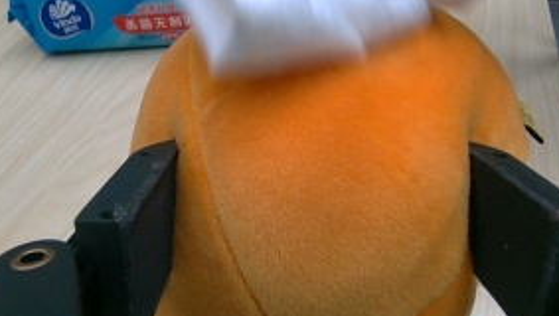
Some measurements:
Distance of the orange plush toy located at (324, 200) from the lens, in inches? 2.9 inches
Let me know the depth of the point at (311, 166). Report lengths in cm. 7.4 centimetres
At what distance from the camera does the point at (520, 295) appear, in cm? 7.4 centimetres
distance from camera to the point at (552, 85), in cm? 24.8 centimetres
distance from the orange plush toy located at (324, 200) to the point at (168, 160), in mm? 31 millimetres
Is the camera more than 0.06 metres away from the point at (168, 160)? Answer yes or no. Yes
